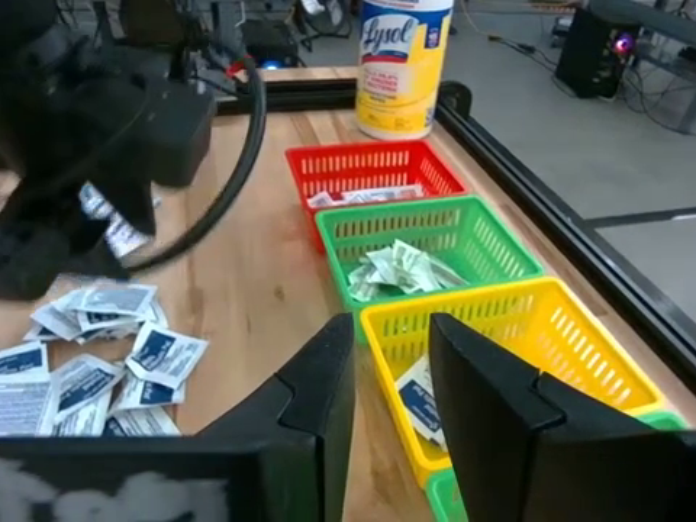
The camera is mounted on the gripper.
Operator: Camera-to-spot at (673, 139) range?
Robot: 110.8 in
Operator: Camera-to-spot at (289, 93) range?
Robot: 27.7 in
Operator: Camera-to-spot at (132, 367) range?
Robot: 12.4 in
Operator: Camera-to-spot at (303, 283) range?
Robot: 16.1 in
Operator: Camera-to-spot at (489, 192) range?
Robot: 21.4 in
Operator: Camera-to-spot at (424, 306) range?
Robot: 12.5 in
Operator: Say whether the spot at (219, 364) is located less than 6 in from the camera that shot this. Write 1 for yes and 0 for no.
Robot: 0
